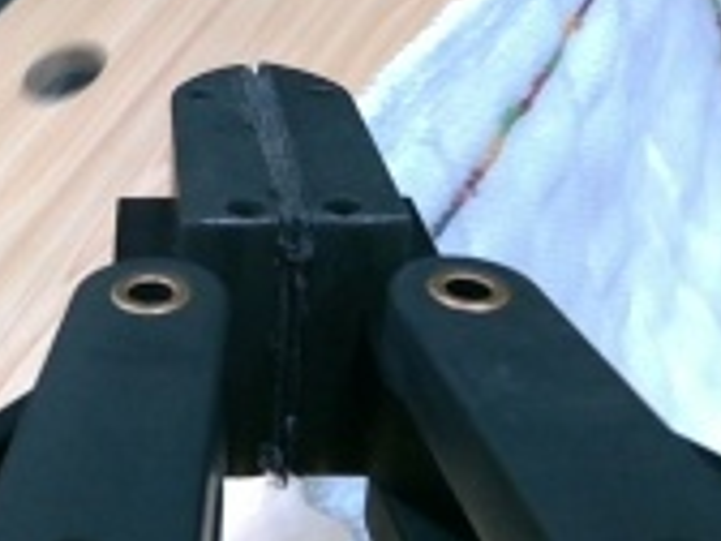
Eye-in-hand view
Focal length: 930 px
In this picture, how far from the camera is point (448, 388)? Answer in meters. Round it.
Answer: ~0.07 meters
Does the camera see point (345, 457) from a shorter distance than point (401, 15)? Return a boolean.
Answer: True
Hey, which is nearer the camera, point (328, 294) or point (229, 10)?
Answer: Point (328, 294)
